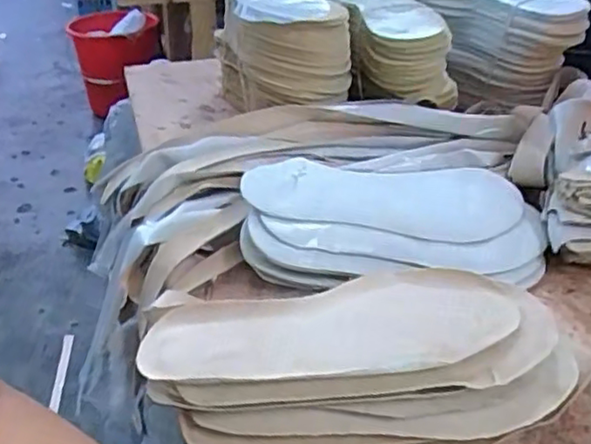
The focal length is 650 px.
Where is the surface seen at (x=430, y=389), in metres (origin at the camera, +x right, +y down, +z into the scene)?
(0.078, 0.097, 0.381)

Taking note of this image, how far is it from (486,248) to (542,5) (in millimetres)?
390

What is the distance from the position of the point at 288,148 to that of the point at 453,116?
6.49 inches

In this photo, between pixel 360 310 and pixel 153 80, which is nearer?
pixel 360 310

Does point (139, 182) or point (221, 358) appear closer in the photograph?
point (221, 358)

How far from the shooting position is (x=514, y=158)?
60.5 centimetres

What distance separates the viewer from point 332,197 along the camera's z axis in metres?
0.531

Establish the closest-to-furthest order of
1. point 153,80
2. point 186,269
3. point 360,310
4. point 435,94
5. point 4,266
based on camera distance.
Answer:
point 360,310 < point 186,269 < point 435,94 < point 153,80 < point 4,266

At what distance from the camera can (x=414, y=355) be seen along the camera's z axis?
39.2 centimetres

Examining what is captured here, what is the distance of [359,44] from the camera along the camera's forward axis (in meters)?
0.694

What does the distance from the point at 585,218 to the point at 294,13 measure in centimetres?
32.5

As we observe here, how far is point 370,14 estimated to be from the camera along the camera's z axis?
0.711 meters

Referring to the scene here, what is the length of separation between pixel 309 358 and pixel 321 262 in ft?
0.371

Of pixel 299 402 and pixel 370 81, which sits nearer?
pixel 299 402

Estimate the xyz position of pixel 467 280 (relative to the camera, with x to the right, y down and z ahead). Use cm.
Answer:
(11.9, 4.0, 45.4)

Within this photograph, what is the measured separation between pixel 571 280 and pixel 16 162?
2100 mm

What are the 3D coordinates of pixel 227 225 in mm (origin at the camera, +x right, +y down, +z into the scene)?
(-55, 3, 521)

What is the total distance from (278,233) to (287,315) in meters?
0.088

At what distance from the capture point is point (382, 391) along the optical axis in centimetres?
37.9

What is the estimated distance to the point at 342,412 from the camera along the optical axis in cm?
37.8

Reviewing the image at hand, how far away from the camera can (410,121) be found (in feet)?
2.073

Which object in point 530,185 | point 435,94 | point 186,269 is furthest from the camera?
point 435,94

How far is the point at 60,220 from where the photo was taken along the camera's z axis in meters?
1.873
